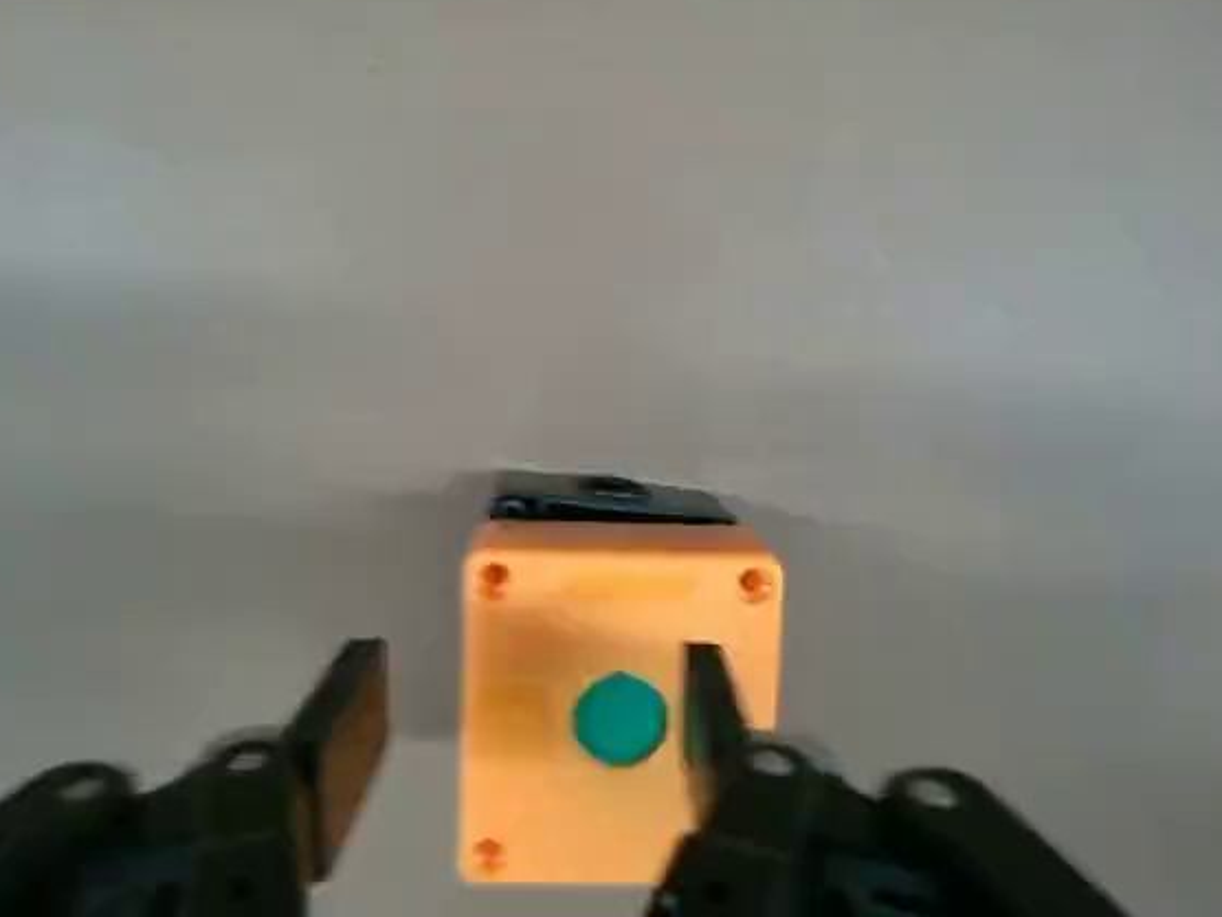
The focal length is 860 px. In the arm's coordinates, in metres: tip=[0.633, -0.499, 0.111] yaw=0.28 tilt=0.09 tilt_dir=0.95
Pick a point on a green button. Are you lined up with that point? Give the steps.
Green button: at (618, 713)
Going straight down, the gripper lands at: (536, 622)
Offset right in the picture: about 0.018 m
Offset up in the picture: about -0.021 m
Picture right, in the arm's axes = (cos(yaw), sin(yaw)) = (cos(0.28), sin(0.28)) = (0.961, 0.276)
Picture up, in the arm's axes = (-sin(yaw), cos(yaw)) = (-0.276, 0.961)
Move = offset right * picture right + offset up * picture up = 0.018 * (0.961, 0.276) + (-0.021) * (-0.276, 0.961) = (0.023, -0.015) m
New position = tip + move = (0.633, -0.499) + (0.023, -0.015) = (0.656, -0.514) m
Distance to move = sqrt(0.023^2 + (-0.015)^2) = 0.027 m
Lined up (within 0.02 m)? 0.027 >= 0.02, so no
